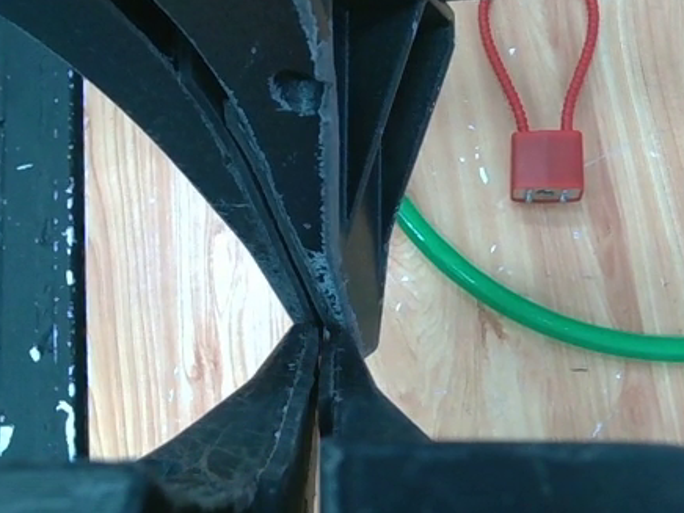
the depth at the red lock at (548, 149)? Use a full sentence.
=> The distance between the lens and the red lock at (548, 149) is 31.8 cm.
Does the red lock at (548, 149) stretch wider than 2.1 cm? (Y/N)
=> Y
